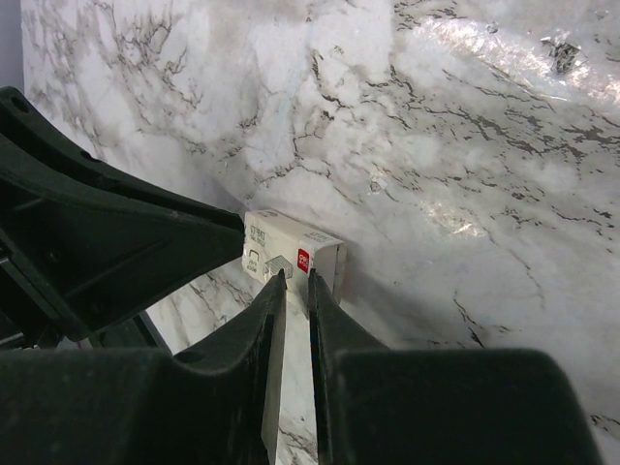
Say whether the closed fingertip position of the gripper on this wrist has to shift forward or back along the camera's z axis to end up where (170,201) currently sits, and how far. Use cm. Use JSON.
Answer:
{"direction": "forward", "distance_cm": 3.1}

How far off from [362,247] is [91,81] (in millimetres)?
323

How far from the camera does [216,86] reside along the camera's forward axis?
8.27 inches

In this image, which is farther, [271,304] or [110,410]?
[271,304]

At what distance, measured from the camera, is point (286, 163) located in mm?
180

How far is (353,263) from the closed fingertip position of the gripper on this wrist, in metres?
0.027

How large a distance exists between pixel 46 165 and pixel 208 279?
0.371 ft

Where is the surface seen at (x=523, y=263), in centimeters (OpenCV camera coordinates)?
(6.4, 0.9, 11.4)

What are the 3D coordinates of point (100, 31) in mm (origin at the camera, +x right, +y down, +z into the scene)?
(-177, -169, 313)

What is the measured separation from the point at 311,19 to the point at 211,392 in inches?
6.15

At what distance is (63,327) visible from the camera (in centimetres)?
16.0

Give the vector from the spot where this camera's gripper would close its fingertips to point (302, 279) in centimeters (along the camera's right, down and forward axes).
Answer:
(0.2, -0.2, 0.3)

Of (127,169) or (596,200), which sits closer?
(596,200)

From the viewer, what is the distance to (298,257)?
0.502 ft

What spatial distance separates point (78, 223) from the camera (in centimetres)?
15.3

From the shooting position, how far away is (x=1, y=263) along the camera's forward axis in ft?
0.459

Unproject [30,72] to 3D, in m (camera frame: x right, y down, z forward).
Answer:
(-0.367, -0.211, 0.490)

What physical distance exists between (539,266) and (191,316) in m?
0.226

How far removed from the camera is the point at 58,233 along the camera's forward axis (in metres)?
0.153

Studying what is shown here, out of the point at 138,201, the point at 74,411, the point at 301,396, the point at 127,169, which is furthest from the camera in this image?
the point at 127,169

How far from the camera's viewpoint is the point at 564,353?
110 millimetres

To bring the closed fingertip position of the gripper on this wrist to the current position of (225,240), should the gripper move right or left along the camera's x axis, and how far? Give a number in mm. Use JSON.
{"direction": "left", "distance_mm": 35}

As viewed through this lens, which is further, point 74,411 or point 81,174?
point 81,174

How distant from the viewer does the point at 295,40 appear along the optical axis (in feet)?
0.540

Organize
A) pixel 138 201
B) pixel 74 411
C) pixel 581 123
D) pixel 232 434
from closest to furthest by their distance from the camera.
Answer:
pixel 74 411 < pixel 232 434 < pixel 581 123 < pixel 138 201

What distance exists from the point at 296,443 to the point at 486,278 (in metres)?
0.145
